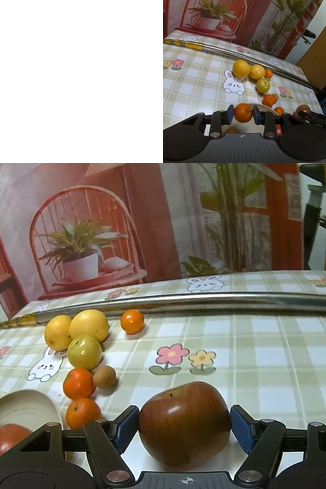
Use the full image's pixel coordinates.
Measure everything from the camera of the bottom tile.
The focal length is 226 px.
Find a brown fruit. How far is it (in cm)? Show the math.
Location: (104, 376)
Endpoints: (105, 365), (105, 390)
Size in the image = 390 - 365 = 25 px
Real size ~ 2.9 cm
Depth = focal length * real size / size in the image = 226 * 2.9 / 25 = 26.2 cm
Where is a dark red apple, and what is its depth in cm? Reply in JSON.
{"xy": [185, 423], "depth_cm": 11.4}
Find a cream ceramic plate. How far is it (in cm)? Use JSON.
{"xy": [27, 403], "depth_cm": 23.5}
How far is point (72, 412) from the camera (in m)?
0.197
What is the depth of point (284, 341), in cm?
26.2
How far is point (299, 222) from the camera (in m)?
0.516
